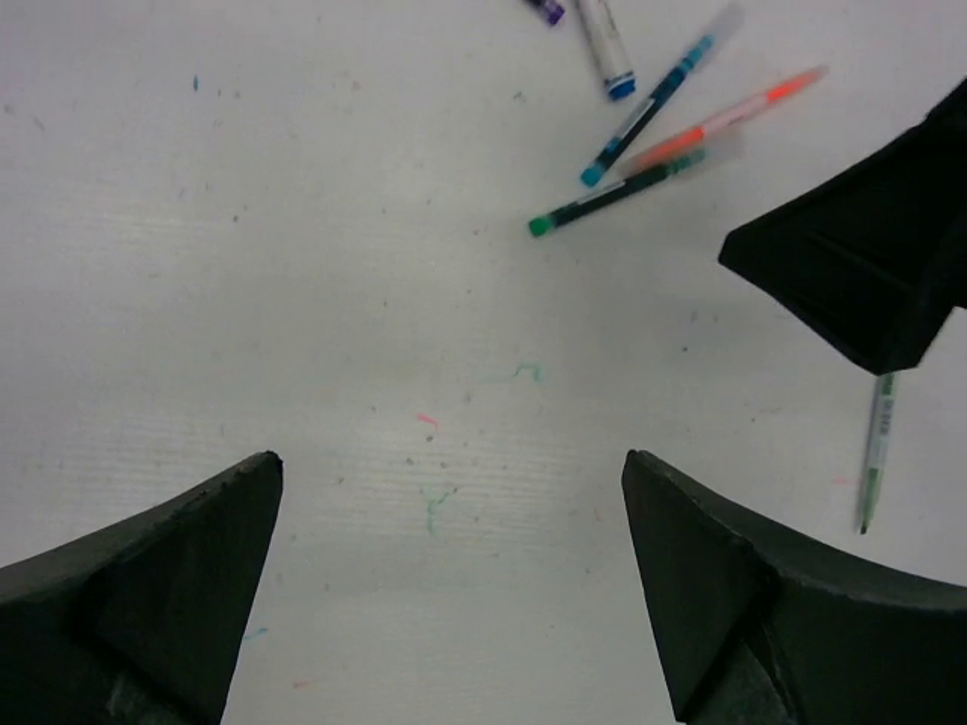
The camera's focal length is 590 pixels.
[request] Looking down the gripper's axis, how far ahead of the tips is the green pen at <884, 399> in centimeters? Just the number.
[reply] 15.6
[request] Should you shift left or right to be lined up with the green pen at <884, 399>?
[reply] right
